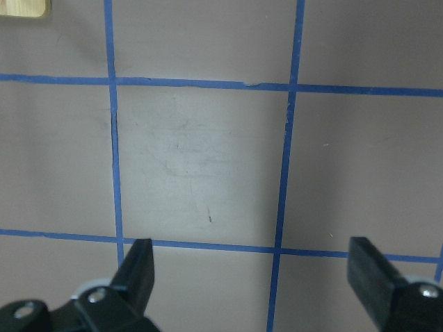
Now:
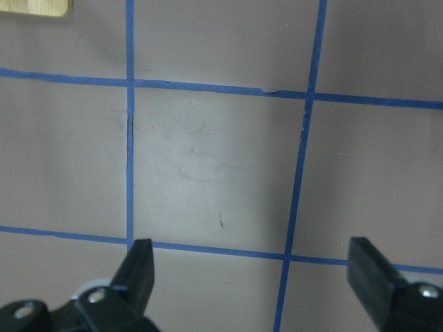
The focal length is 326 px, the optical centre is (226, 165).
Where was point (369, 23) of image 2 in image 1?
[349, 11]
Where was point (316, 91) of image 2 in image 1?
[298, 82]
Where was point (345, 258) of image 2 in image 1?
[337, 250]
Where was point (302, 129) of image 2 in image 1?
[287, 121]
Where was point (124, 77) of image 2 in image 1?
[106, 75]
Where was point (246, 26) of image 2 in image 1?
[225, 19]
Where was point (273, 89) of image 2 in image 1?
[255, 82]
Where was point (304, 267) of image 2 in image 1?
[294, 260]
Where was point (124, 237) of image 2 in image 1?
[114, 235]
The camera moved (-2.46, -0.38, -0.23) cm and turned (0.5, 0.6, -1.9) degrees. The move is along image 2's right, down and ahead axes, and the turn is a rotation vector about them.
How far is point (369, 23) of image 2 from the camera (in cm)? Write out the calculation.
In image 1: (349, 11)
Lens distortion: small
Corrected for the turn = (349, 11) rotated by (-0.5, -0.6, 1.9) degrees = (350, 19)
Parallax in x = 350 - 369 = -19 px
Pixels from centre = 350 - 226 = 124 px
Depth = (focal length × move right - pixels from centre × move ahead) / parallax = (326 × (-2.46) - 124 × (-0.23)) / (-19) = (-801.96 - (-28.52)) / (-19) = -773.44 / (-19) = 40.7 cm
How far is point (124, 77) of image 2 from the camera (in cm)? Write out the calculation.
In image 1: (106, 75)
Lens distortion: small
Corrected for the turn = (106, 75) rotated by (-0.5, -0.6, 1.9) degrees = (105, 74)
Parallax in x = 105 - 124 = -19 px
Pixels from centre = 105 - 226 = -121 px
Depth = (focal length × move right - pixels from centre × move ahead) / parallax = (326 × (-2.46) - (-121) × (-0.23)) / (-19) = (-801.96 - 27.83) / (-19) = -829.79 / (-19) = 43.7 cm
